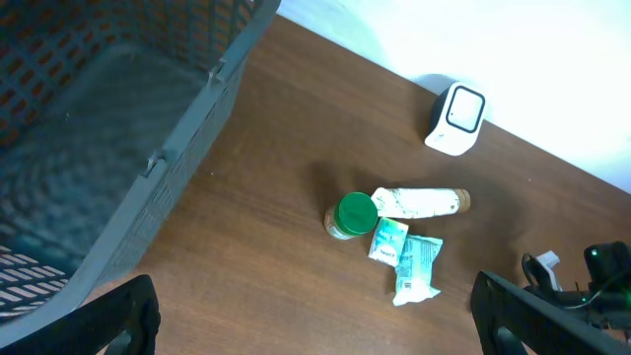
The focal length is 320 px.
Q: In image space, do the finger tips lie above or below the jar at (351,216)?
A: below
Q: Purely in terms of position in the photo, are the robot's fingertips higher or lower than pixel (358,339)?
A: higher
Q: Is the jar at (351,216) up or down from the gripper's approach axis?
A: down
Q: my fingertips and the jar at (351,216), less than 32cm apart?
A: no
